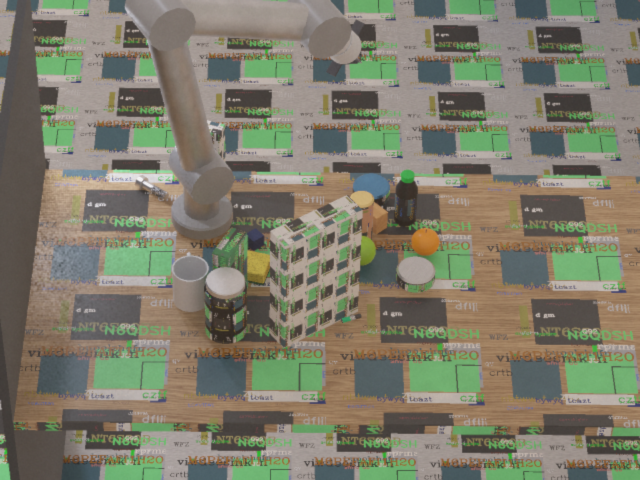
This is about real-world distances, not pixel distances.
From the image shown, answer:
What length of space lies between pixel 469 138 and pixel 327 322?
72.72 inches

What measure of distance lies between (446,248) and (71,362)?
0.882 m

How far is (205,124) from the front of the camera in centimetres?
459.6

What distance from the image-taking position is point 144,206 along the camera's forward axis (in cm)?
485.7

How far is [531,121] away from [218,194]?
6.204 feet

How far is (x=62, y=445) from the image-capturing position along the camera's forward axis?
540.0 cm

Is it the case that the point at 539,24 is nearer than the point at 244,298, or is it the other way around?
the point at 244,298

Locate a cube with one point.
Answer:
(255, 239)

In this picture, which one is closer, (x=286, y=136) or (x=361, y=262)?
(x=361, y=262)

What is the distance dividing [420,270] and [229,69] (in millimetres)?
2000

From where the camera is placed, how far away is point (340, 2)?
22.220 ft

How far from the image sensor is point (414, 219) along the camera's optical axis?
4.829 metres

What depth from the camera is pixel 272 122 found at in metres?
6.358

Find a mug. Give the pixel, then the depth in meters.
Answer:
(189,282), 4.562 meters

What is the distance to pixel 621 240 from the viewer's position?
481.1cm

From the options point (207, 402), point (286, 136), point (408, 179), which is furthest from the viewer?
point (286, 136)

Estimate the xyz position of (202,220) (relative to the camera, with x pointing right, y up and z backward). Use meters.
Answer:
(-0.262, 0.043, -4.778)

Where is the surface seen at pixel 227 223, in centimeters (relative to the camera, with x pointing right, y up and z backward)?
(-20.7, 3.7, -478.9)

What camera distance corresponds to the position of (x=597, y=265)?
475.3 centimetres
